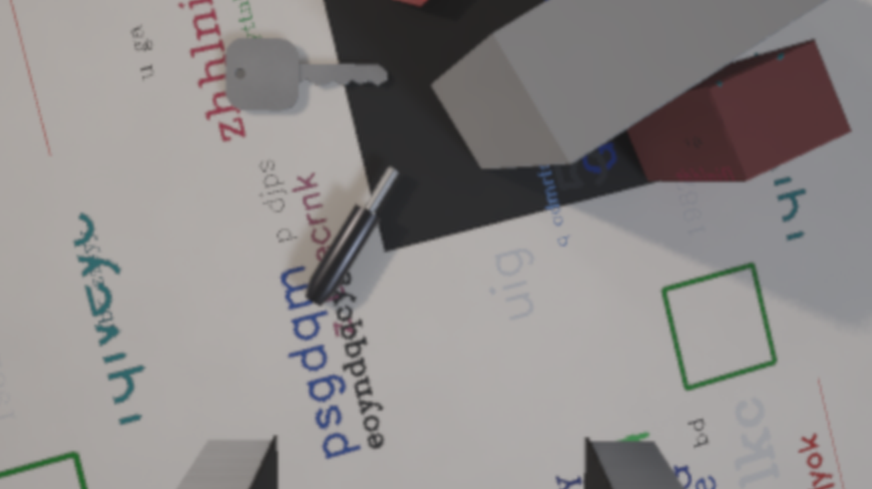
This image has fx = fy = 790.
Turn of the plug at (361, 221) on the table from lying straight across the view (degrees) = 58
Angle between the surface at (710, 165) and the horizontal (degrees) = 90
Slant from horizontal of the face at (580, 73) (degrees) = 0
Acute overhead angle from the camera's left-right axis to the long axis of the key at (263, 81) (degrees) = 0
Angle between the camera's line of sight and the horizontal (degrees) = 80
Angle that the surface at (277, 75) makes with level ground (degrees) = 0
